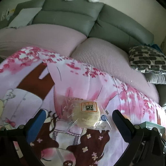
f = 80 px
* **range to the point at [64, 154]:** 4.0in.
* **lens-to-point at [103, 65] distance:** 13.6in.
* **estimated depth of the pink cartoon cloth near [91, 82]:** 9.5in.
